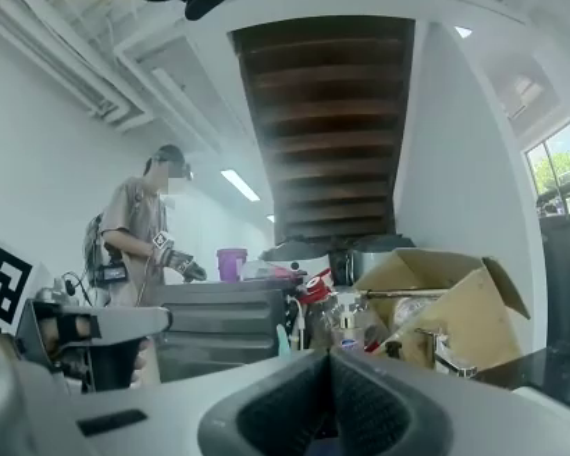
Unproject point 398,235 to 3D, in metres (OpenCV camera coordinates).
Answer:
(0.841, 0.047, 1.409)

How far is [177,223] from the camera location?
253.8 centimetres

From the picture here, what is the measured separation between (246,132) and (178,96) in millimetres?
761

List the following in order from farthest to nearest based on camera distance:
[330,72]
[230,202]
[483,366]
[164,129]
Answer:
1. [230,202]
2. [164,129]
3. [330,72]
4. [483,366]

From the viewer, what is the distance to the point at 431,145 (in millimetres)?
1220

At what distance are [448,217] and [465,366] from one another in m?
1.19

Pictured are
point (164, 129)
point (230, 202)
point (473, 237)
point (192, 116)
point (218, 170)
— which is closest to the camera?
point (473, 237)

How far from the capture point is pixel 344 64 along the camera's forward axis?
1.34m

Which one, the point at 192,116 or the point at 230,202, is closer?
the point at 192,116

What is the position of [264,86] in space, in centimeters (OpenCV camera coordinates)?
(-18.5, -105.4, 145.5)

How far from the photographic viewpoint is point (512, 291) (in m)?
0.30

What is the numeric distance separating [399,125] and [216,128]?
173.0 cm

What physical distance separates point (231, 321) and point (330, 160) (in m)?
1.70

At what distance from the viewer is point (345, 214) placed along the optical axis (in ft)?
7.31

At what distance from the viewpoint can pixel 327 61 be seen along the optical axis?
53.10 inches

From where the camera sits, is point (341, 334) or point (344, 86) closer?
point (341, 334)

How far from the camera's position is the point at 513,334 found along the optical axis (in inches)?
11.55

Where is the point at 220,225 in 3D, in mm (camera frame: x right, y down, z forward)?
(-1048, -40, 3425)

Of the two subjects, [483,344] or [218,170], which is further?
[218,170]

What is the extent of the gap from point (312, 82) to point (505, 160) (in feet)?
4.45

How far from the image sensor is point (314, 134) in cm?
175.8

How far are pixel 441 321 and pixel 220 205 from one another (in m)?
3.49

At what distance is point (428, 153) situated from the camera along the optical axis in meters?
1.28
